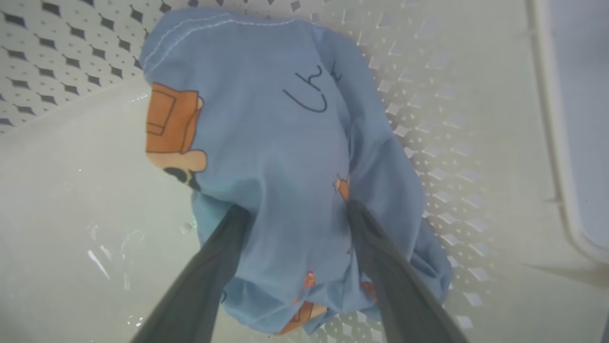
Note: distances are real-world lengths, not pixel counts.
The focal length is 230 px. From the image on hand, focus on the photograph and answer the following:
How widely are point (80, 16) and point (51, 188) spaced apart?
11.2cm

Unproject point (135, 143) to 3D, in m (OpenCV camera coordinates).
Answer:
(-0.112, -0.027, 0.154)

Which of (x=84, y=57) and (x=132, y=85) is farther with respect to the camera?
(x=132, y=85)

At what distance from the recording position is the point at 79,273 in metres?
0.150

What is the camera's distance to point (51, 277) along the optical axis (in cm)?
14.5

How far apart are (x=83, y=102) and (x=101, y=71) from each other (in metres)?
0.025

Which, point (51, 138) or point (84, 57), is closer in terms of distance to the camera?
point (84, 57)

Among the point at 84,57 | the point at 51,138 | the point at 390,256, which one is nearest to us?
the point at 390,256

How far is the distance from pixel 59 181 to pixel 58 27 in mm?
99

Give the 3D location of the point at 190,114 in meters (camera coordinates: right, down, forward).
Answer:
(-0.043, -0.026, 0.087)

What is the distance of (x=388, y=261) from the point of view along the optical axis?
7.5 centimetres

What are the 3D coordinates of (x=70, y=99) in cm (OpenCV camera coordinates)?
(-13.4, -4.9, 12.8)

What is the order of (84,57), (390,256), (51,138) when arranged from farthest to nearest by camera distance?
1. (51,138)
2. (84,57)
3. (390,256)

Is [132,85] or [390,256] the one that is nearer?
[390,256]

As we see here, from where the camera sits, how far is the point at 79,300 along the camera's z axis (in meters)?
0.151

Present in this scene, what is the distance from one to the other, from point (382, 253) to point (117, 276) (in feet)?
0.588

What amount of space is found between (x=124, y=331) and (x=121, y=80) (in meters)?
0.171

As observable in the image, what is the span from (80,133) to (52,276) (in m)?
0.096

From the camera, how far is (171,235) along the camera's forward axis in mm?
167

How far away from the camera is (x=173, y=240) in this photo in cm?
16.7

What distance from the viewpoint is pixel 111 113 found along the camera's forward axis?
14.5cm

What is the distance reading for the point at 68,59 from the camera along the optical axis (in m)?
0.106

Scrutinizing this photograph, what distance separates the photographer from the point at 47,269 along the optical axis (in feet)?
0.471
